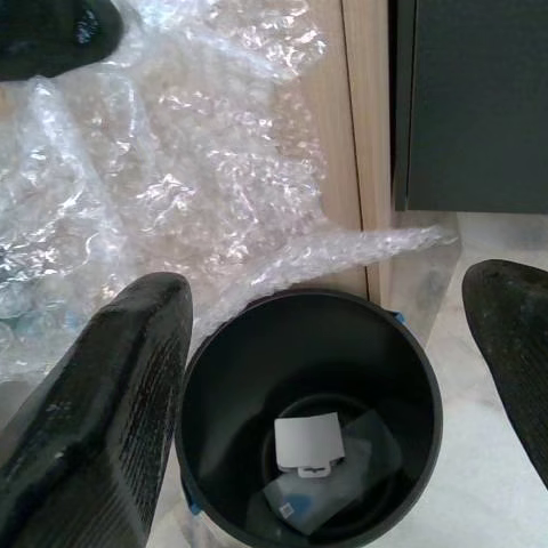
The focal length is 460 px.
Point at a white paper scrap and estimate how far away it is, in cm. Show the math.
Position in the image: (308, 443)
Edges: (275, 450), (343, 443)
Size in pixels = √((343 − 275)² + (450 − 443)²) = 68 px
Physical size ≈ 10.2 cm
Depth = focal length × physical size / size in pixels = 460 × 10.2 / 68 = 69.0 cm
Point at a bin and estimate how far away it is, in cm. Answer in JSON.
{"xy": [424, 393], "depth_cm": 48.6}
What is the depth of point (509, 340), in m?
0.08
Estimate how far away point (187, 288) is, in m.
0.10
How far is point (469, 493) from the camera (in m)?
0.66
